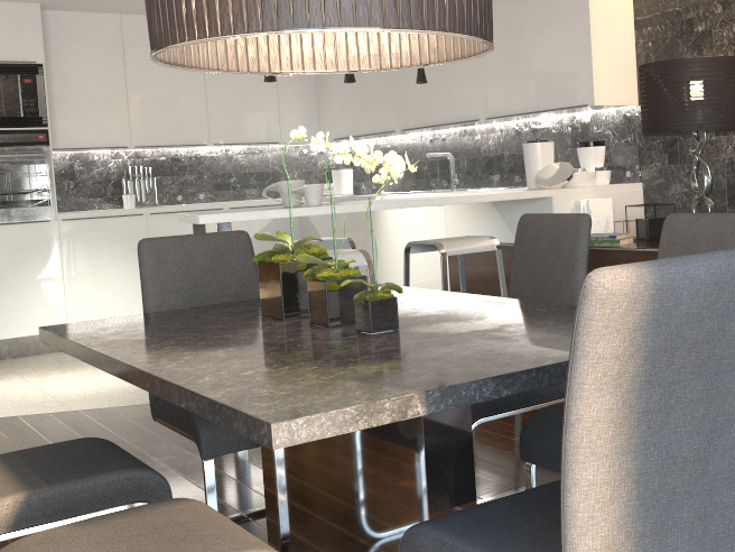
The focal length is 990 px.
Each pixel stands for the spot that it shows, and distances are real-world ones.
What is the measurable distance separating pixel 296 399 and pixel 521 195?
152 inches

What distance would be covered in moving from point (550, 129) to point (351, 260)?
424 cm

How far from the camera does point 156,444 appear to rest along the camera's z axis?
464 cm

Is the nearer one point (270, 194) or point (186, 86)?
point (186, 86)

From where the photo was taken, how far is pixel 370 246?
7415mm

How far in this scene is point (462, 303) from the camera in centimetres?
269

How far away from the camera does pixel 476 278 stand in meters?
6.21

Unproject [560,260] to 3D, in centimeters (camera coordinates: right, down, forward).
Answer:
(61, -5, 309)

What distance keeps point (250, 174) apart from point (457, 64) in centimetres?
272

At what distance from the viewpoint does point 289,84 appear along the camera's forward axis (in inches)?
340

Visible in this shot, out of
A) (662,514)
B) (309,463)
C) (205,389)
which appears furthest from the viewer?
(309,463)

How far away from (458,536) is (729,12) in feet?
13.7

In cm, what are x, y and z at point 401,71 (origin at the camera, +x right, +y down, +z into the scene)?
(26, -154, 744)

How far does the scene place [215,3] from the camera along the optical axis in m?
2.06

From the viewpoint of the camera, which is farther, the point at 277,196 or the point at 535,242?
the point at 277,196

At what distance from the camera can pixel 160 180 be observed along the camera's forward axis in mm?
8529

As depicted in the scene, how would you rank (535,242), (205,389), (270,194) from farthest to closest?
(270,194)
(535,242)
(205,389)

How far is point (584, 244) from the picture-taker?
3.02 m

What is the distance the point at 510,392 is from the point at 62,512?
1127mm

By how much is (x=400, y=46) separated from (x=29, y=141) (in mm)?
5724

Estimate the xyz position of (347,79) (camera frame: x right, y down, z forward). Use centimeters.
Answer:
(-10, -108, 550)

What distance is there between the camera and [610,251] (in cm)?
506

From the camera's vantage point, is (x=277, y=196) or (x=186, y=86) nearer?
(x=186, y=86)
